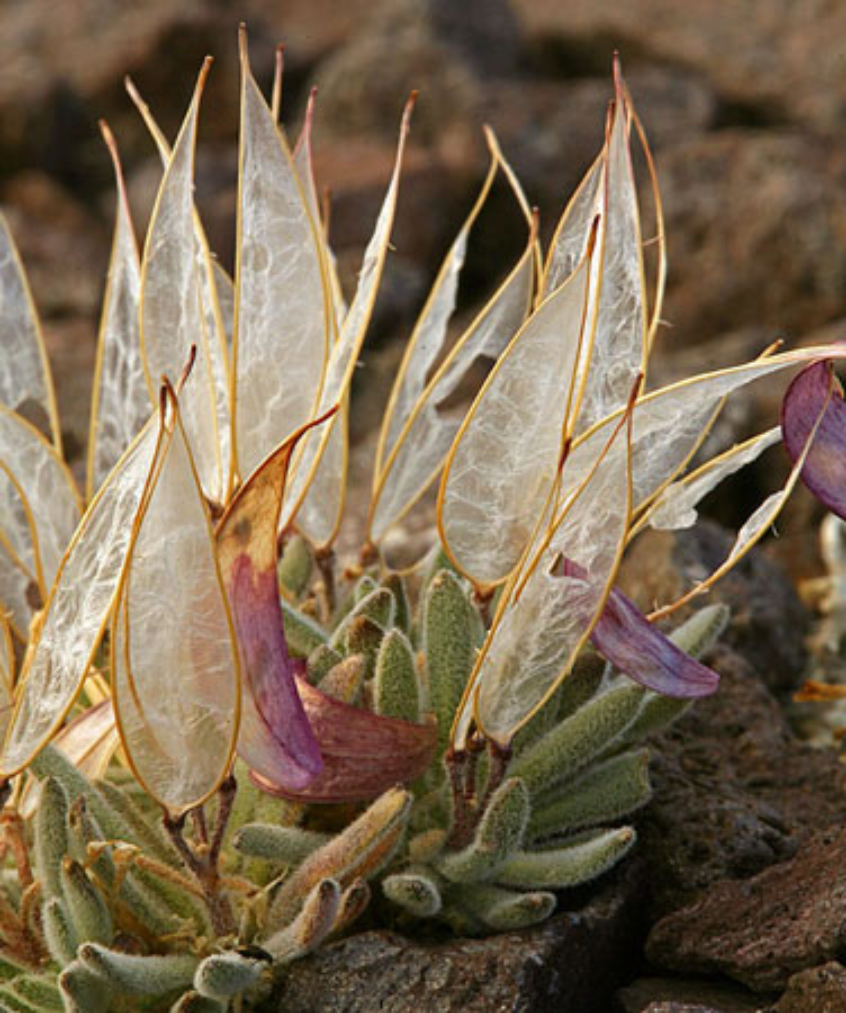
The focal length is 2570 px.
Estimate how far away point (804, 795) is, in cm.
18.3
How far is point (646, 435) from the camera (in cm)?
15.5
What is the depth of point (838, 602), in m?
0.23
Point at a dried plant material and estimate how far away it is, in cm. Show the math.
Position in the image: (273, 289)
Edge pixels: (241, 37), (277, 442)
Apparent size = √((277 - 241)² + (442 - 37)²) = 407 px
Actual size ≈ 2.6 cm
Depth = focal length · actual size / apparent size = 2570 · 2.6 / 407 = 16.4 cm
